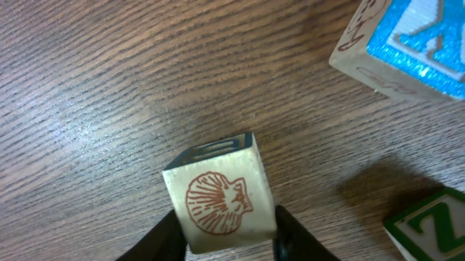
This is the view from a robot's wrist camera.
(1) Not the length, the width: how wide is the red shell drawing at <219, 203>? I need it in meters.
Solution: 0.02 m
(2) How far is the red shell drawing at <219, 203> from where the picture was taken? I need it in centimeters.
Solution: 7 cm
